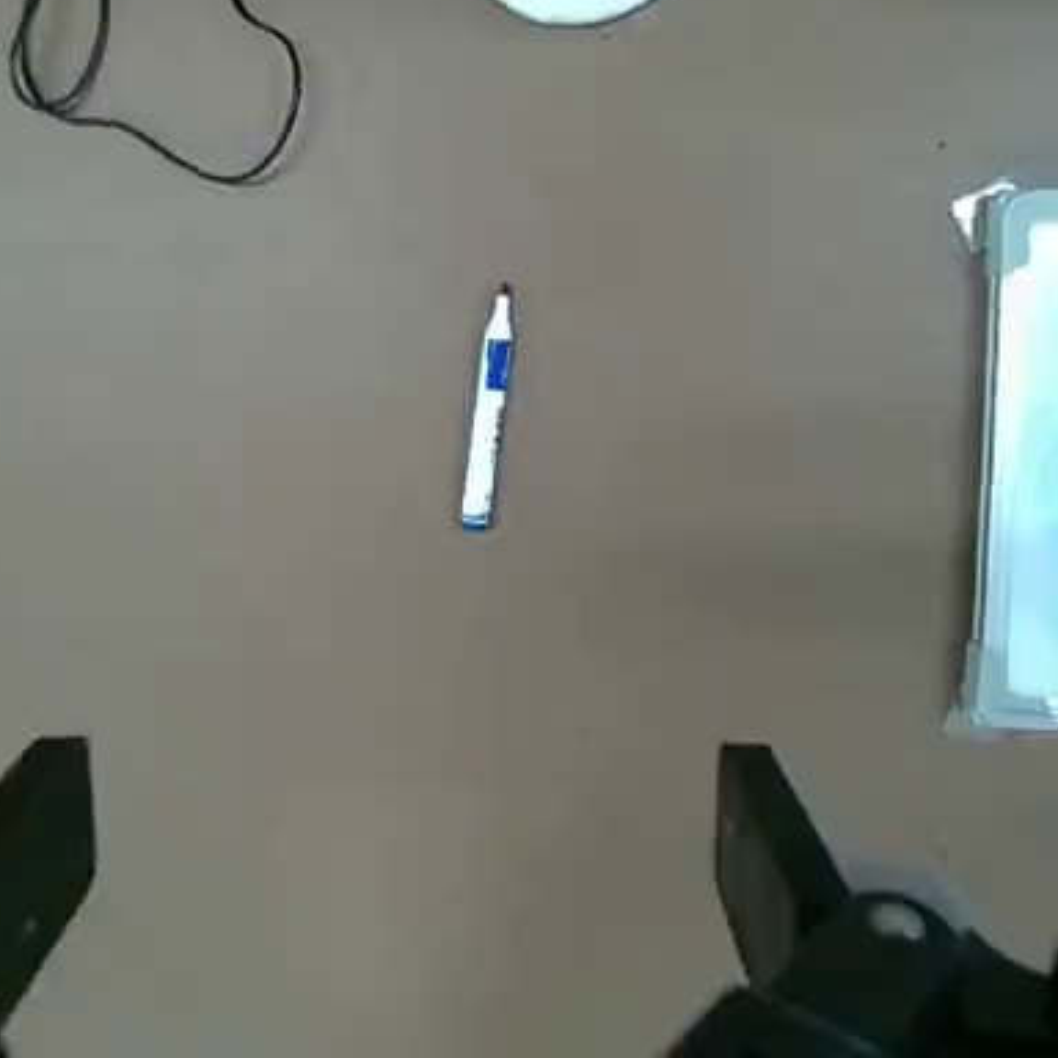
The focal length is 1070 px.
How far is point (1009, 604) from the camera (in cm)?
58.9
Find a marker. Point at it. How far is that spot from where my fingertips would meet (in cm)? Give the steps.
Where the fingertips would meet: at (411, 759), depth ≈ 15.6 cm
Marker: at (497, 340), depth ≈ 59.5 cm
Ahead = object depth - fingertip depth = 59.5 - 15.6 = 43.9 cm
Right of the fingertips ≈ 2.5 cm
Down from the fingertips ≈ -9.0 cm
Straight-line distance = √(ahead² + right² + down²) = √(43.9² + 2.5² + (-9.0)²) = 44.9 cm
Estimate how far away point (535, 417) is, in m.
0.602
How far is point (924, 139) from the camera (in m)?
0.582
